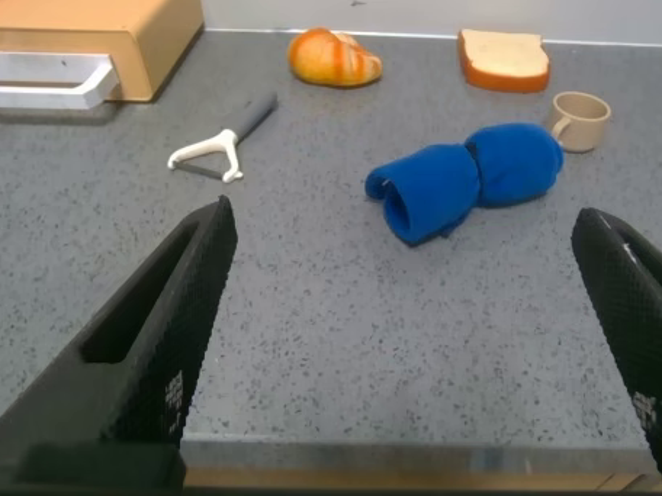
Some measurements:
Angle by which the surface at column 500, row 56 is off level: 0 deg
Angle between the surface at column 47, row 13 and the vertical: 89 deg
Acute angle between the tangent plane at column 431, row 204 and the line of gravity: 33 deg
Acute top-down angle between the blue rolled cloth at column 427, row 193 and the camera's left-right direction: 18 deg
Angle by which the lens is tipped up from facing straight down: 44 deg
